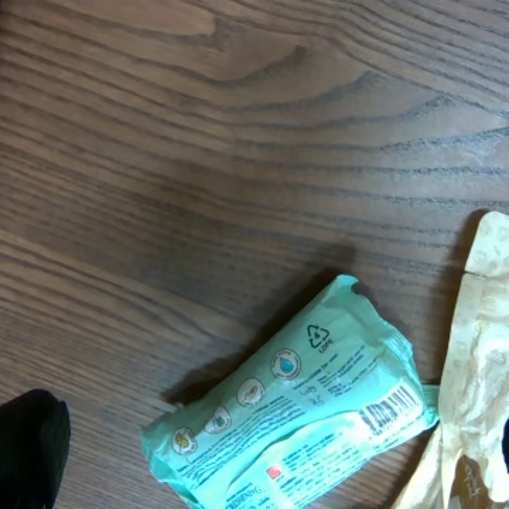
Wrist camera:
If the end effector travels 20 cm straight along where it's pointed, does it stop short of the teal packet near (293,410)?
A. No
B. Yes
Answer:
A
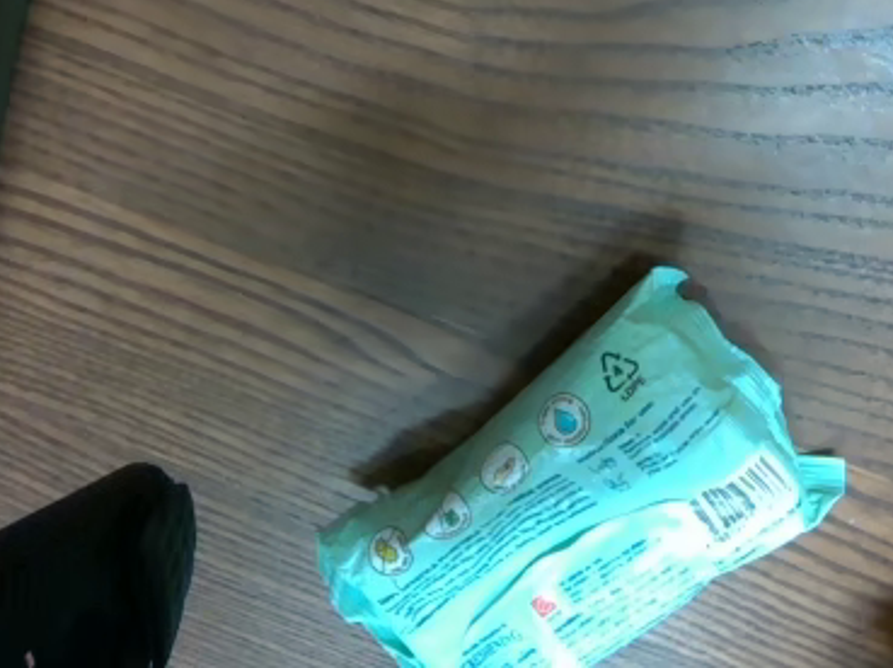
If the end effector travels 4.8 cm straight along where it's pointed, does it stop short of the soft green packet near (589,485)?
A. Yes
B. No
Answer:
A
